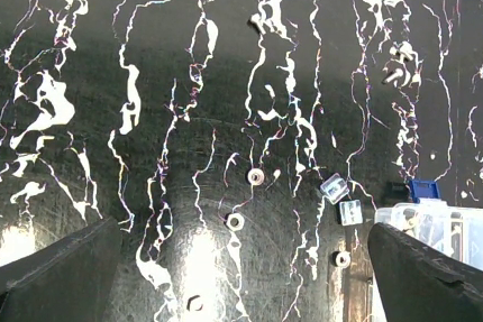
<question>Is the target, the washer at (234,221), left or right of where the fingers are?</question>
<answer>left</answer>
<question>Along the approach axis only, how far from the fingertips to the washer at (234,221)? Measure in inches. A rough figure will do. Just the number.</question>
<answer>4</answer>
